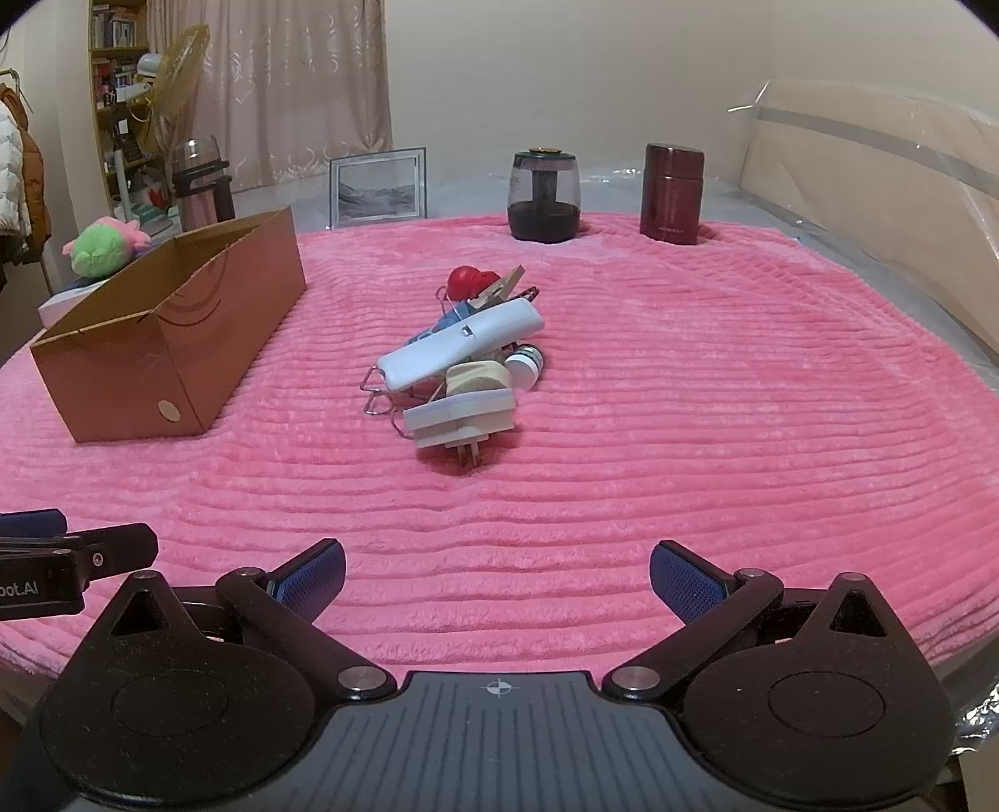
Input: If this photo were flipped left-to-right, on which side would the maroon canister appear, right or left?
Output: left
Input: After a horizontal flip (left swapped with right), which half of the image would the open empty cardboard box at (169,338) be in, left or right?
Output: right
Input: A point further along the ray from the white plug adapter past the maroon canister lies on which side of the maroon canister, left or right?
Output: right
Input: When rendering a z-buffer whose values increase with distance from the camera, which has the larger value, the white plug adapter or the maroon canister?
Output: the maroon canister
